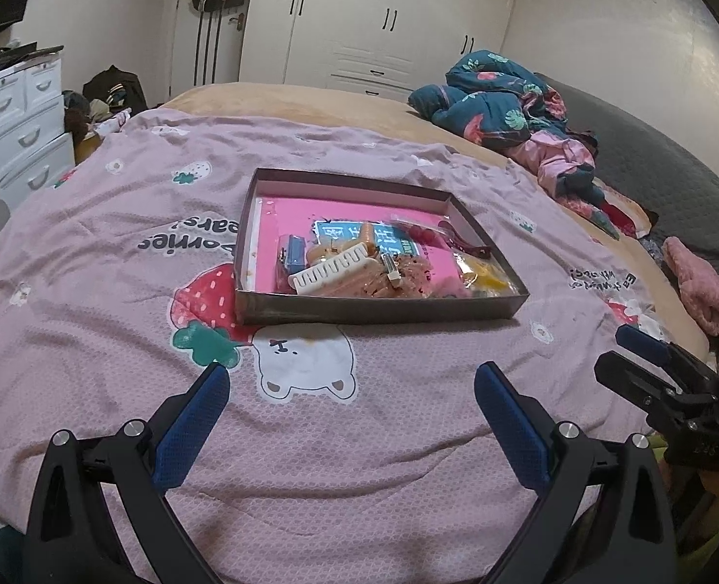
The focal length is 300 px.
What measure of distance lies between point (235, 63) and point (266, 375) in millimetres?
3256

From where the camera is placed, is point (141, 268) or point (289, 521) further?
point (141, 268)

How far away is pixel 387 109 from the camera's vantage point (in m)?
1.237

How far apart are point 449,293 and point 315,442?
186 mm

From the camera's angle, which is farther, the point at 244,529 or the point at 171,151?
the point at 171,151

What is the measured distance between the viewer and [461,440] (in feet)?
0.641

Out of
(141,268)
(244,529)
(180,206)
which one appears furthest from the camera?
(180,206)

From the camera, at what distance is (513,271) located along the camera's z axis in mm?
330

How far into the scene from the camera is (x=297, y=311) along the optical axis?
23.2 centimetres

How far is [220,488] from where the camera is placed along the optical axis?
0.436ft

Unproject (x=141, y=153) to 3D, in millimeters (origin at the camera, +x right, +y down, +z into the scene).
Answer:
(-377, -239, 380)

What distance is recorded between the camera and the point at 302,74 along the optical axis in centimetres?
203.5

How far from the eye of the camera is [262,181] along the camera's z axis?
1.206 feet

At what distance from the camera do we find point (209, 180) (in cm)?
35.3

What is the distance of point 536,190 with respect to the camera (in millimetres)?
742

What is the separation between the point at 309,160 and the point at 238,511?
48.0 centimetres

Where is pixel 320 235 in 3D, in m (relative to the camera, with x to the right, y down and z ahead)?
(-0.044, -0.065, 0.339)

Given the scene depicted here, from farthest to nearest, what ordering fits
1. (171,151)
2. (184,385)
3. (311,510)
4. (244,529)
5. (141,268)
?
(171,151), (141,268), (184,385), (311,510), (244,529)

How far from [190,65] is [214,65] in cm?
27.8

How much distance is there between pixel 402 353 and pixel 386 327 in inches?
1.18

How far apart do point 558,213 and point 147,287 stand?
33.08 inches

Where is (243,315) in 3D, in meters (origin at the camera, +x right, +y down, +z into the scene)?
(-0.092, 0.019, 0.226)
